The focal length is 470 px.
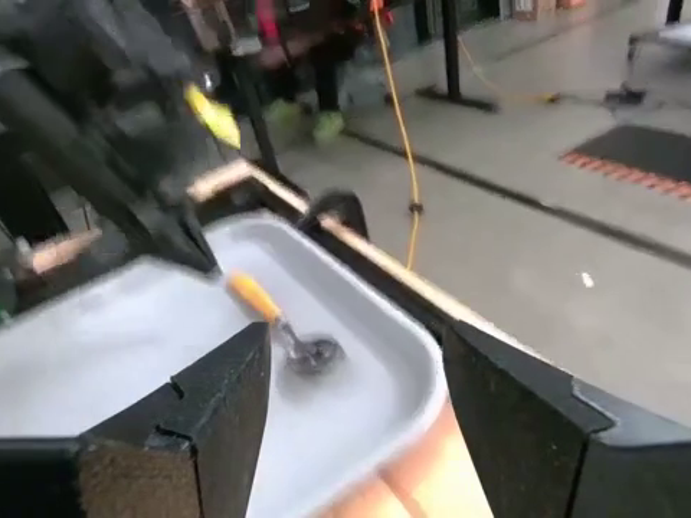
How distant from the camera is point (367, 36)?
7.877 ft

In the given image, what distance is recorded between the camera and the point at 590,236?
179.5 cm

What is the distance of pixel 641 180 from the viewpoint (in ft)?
6.602

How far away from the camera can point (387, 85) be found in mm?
3375

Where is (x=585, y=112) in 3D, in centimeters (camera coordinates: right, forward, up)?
(130.7, 262.7, 80.0)

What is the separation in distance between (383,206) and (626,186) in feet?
3.323

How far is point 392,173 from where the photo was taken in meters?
2.490

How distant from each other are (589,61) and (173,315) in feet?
11.715

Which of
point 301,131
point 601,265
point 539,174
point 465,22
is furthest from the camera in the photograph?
point 465,22

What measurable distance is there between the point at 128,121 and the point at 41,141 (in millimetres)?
61

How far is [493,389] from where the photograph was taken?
0.084 m

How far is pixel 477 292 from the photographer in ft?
5.459

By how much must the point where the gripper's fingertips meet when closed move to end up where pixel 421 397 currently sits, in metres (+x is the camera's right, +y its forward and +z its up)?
(0.046, 0.205, -0.074)

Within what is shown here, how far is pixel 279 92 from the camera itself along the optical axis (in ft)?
10.830

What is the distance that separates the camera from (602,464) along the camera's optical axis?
0.191 ft

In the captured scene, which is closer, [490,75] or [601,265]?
[601,265]

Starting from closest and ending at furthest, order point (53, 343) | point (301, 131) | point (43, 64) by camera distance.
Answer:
point (43, 64)
point (53, 343)
point (301, 131)

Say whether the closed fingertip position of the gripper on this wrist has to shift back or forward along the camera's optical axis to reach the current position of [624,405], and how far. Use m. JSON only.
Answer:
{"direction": "back", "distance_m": 0.040}

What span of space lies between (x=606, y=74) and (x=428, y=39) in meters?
1.334

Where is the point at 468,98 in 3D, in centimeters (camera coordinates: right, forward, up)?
(77.9, 302.7, 102.4)

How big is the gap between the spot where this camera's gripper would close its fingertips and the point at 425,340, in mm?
232

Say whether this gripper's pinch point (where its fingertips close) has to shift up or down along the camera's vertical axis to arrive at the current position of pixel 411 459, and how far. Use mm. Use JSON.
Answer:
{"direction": "down", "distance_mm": 106}

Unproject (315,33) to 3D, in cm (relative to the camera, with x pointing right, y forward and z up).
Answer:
(-13.3, 205.5, 99.6)

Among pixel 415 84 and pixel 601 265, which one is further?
pixel 415 84

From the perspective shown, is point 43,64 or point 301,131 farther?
point 301,131

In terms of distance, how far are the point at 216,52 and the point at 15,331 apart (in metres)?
1.985

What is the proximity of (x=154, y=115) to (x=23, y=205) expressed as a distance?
619 mm
